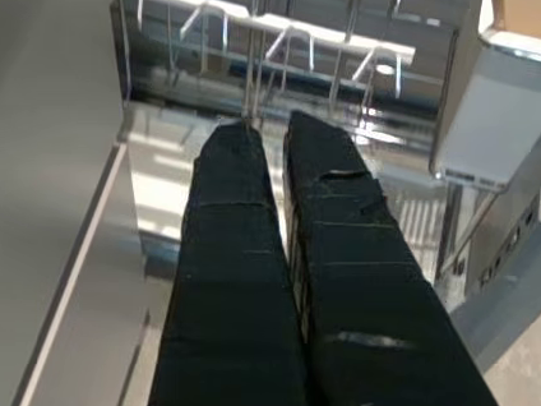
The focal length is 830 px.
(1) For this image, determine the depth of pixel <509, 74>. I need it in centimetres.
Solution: Approx. 51.6 cm.
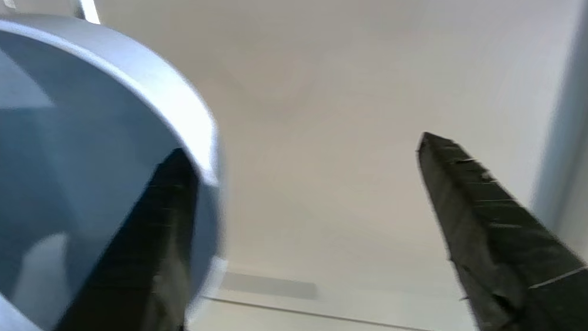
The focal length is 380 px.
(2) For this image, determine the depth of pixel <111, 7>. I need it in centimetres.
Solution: Approx. 24.4 cm.
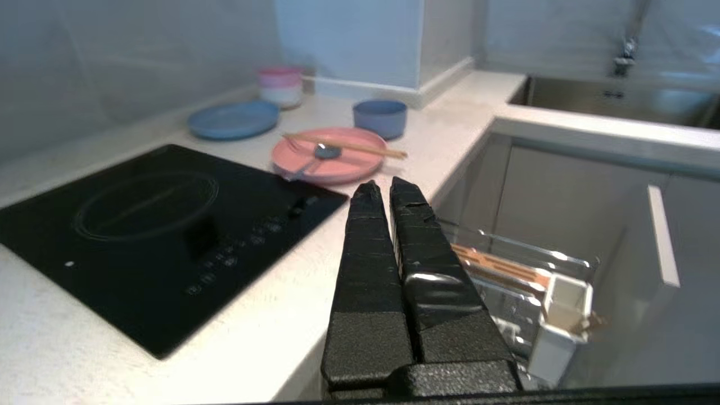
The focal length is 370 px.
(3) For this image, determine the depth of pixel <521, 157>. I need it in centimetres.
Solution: Approx. 86.7 cm.
